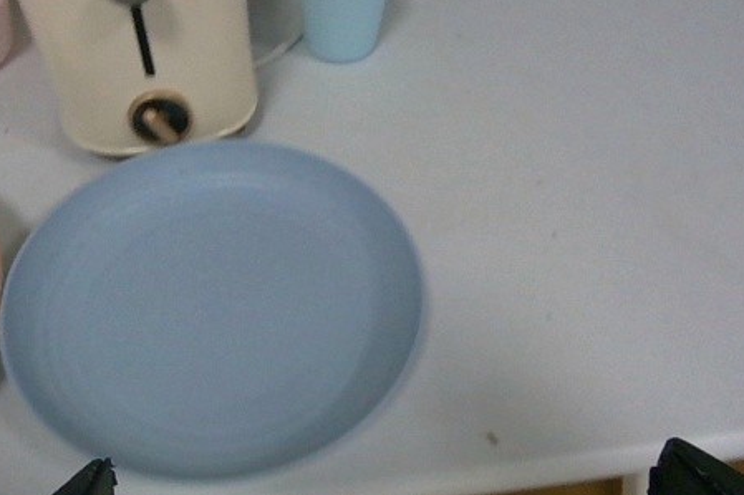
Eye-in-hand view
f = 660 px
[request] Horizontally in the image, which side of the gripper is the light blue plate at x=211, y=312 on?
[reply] Left
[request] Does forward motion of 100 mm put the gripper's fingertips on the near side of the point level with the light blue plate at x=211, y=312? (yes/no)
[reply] Yes
